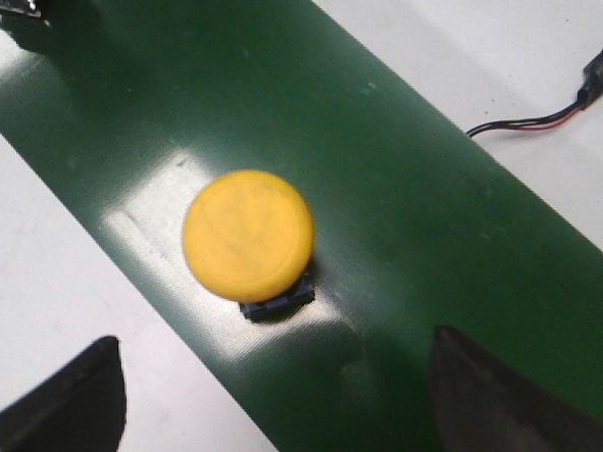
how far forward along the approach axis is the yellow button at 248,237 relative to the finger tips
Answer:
approximately 4.0 centimeters
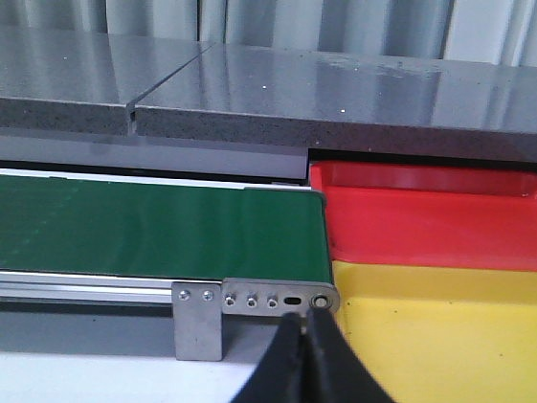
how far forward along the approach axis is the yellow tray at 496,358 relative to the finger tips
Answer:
approximately 20.7 centimeters
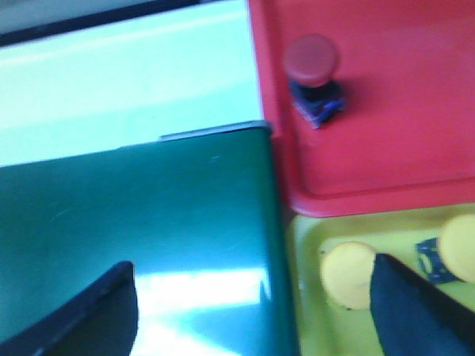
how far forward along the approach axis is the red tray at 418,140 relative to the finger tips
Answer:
approximately 20.7 centimeters
